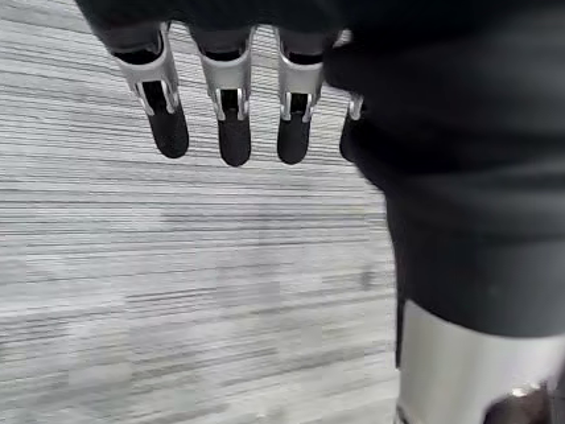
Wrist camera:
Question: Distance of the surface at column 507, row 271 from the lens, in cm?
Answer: 6.0 cm.

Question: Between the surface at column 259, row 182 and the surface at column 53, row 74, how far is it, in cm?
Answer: 32.1 cm.

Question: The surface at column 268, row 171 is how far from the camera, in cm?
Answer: 69.8 cm.

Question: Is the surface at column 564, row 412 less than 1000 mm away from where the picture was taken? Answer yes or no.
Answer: Yes.

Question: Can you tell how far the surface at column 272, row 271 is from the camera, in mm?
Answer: 673 mm.

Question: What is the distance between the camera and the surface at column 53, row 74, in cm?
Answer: 57.6 cm.

